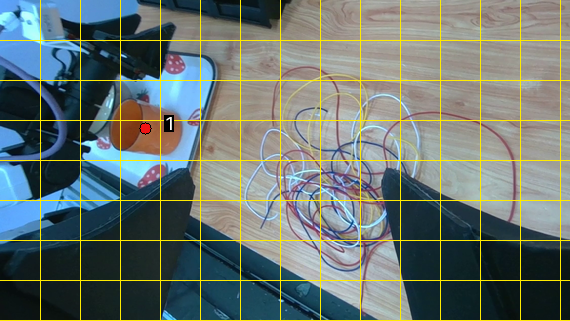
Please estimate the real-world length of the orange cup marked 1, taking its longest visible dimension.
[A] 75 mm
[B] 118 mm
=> [B]
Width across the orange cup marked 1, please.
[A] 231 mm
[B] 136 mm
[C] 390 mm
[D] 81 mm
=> [D]
